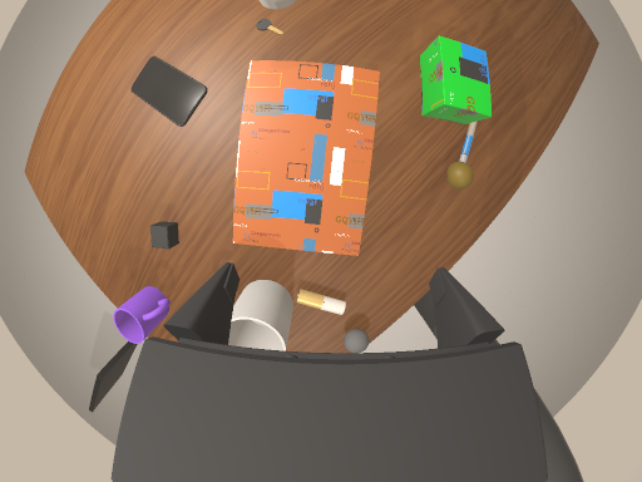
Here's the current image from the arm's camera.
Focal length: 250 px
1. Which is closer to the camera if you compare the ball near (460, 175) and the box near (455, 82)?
box
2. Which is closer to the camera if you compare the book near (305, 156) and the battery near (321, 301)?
book
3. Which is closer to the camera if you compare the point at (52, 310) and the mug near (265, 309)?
mug near (265, 309)
